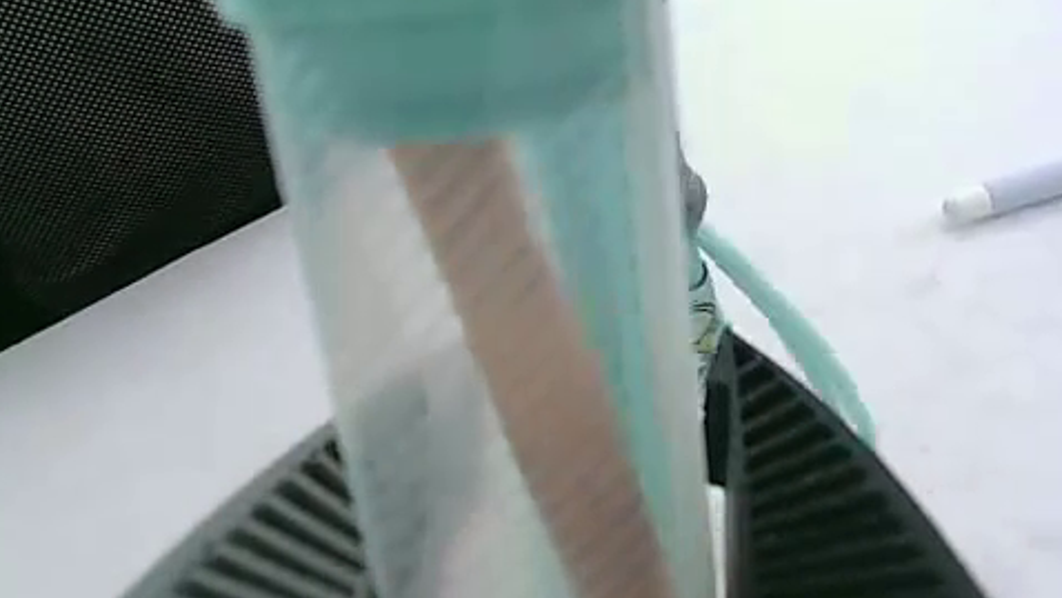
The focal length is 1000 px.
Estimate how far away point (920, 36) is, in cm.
47.0
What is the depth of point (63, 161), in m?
0.716
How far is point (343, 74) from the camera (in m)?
0.094
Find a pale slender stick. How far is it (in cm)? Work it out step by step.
Location: (525, 336)
Edges: (509, 438), (607, 398)
Size in pixels = sqrt((607 - 509)^2 + (438 - 398)^2) = 106 px
Physical size: about 1.1 cm
Depth = focal length * physical size / size in pixels = 1000 * 1.1 / 106 = 10.4 cm
